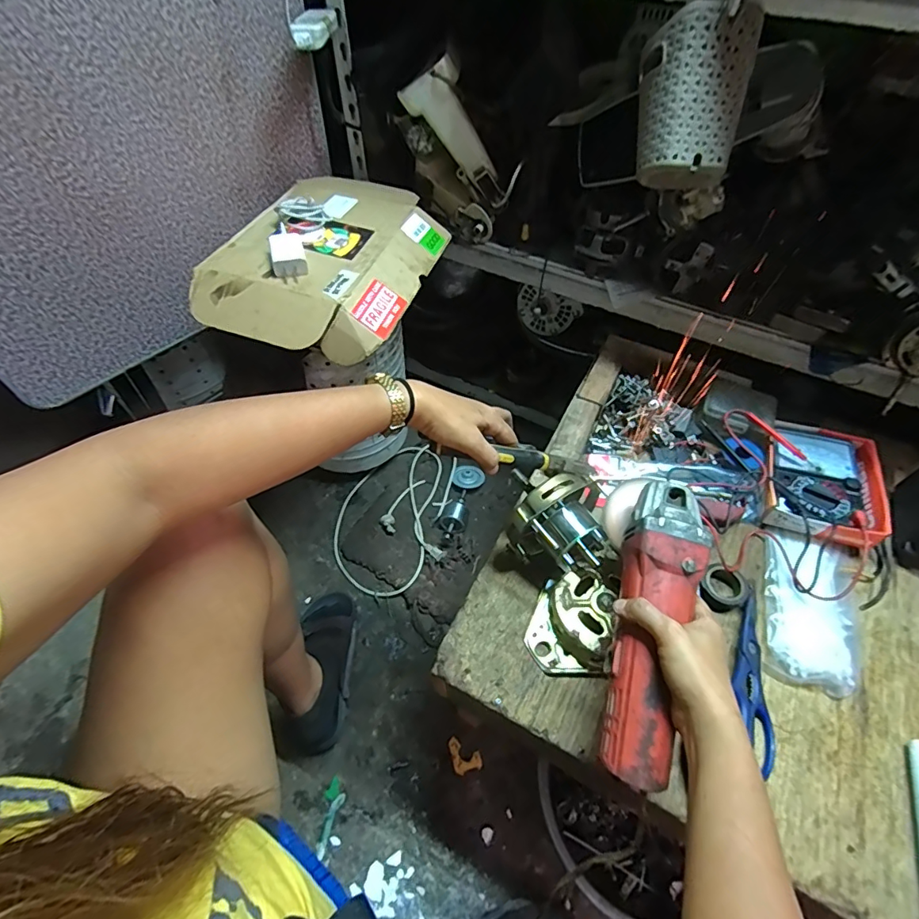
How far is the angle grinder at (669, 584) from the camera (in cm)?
44.0
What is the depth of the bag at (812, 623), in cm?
55.3
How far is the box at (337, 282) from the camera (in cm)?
68.2
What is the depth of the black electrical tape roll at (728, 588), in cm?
56.5
